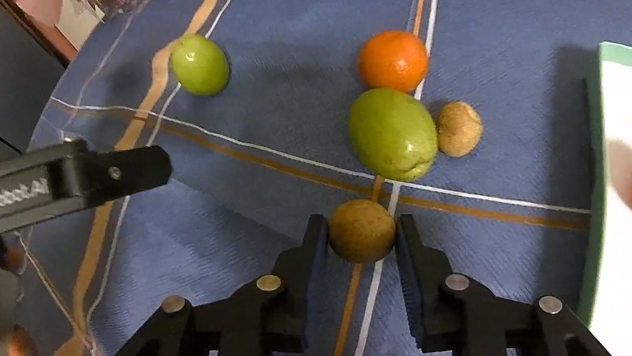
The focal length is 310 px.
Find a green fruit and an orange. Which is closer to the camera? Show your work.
Green fruit: pixel (391, 130), depth: about 13.3 cm
Orange: pixel (394, 56), depth: about 15.6 cm
Depths: 13.3 < 15.6
Closer: green fruit
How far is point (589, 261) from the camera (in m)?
0.100
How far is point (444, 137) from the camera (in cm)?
14.5
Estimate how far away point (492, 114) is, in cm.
15.6
